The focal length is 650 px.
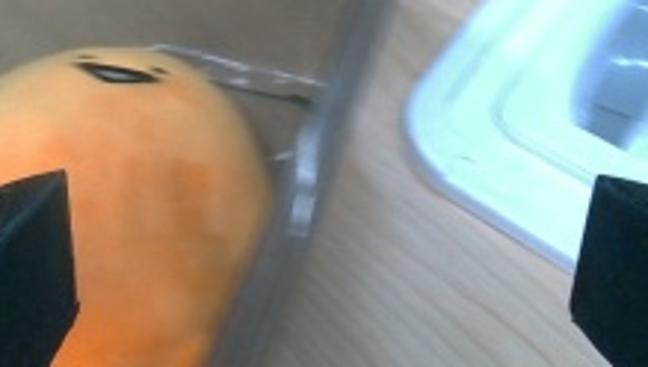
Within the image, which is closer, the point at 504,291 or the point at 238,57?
the point at 504,291

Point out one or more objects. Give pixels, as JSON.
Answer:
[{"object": "orange plush toy", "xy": [90, 226]}]

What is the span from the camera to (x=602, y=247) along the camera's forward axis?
0.094 meters

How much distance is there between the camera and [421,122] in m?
0.305

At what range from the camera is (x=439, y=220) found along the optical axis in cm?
29.2

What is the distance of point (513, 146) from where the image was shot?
0.302m

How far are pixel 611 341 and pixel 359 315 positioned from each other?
18.1 cm

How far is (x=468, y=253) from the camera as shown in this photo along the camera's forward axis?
0.284 metres

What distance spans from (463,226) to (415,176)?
0.104 feet

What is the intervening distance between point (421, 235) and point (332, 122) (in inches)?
5.24

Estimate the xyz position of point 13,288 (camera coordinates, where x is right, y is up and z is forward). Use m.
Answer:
(-0.038, -0.013, 0.075)

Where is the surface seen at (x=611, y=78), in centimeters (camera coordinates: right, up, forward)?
(12.4, 4.6, 29.2)

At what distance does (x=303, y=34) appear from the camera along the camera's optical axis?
0.346 metres

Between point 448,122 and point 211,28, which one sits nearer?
point 448,122

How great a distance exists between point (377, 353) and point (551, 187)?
0.109 metres

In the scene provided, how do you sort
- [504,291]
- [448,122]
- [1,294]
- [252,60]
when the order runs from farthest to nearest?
[252,60], [448,122], [504,291], [1,294]

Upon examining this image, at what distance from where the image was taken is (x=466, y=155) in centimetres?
29.8

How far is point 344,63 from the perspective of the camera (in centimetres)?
17.5
